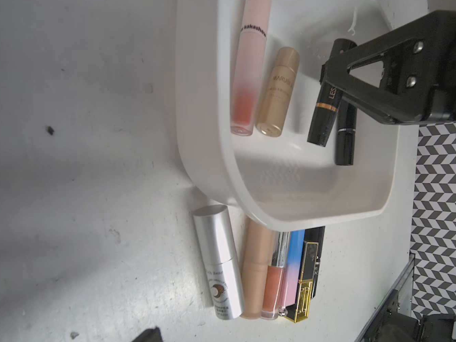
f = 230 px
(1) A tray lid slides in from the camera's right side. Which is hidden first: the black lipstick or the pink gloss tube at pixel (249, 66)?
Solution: the black lipstick
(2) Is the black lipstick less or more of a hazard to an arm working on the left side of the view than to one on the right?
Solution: less
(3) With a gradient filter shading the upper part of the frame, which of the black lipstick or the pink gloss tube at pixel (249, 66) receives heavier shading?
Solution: the pink gloss tube
